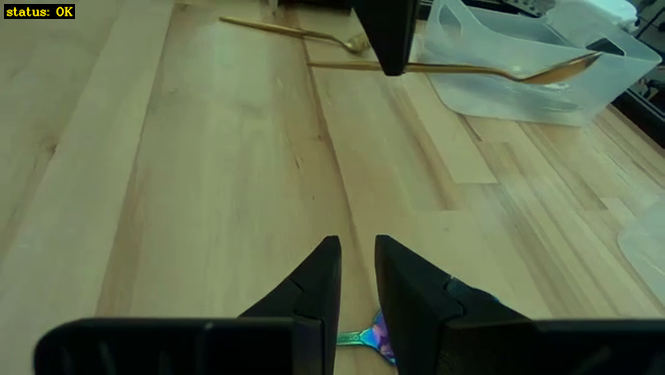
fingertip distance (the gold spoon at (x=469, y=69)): 268 mm
